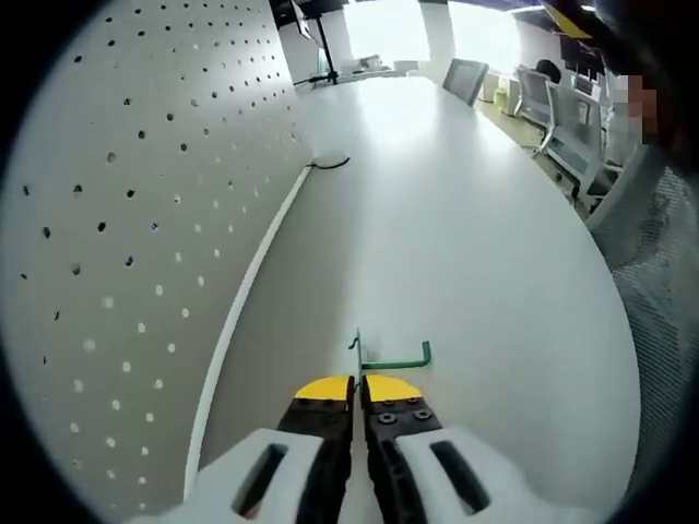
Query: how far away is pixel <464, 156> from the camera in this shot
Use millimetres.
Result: around 275 millimetres
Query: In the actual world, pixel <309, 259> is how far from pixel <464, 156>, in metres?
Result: around 0.259 metres
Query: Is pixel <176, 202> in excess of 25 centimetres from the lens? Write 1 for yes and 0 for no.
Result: 0
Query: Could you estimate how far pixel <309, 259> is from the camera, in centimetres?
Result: around 19.7 centimetres
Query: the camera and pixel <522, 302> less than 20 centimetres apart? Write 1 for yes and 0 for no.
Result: 1
